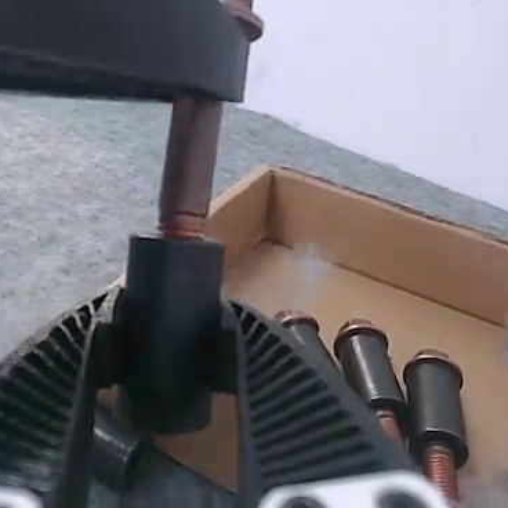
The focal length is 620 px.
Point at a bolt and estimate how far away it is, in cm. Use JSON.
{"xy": [432, 377], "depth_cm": 22.8}
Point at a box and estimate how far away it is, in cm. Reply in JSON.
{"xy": [441, 283], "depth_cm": 30.8}
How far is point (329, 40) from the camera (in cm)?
49.9
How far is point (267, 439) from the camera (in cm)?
8.8
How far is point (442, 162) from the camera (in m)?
0.477
